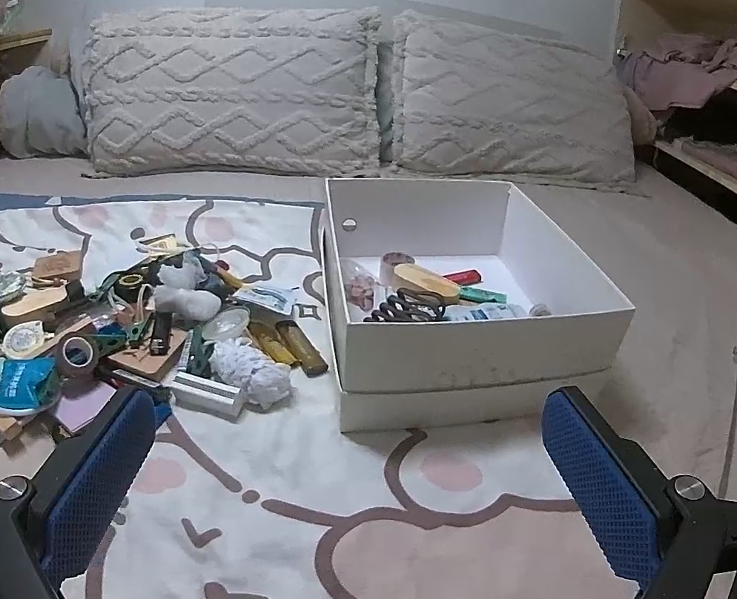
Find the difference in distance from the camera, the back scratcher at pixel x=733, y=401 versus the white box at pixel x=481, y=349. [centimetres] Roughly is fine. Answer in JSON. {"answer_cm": 7}
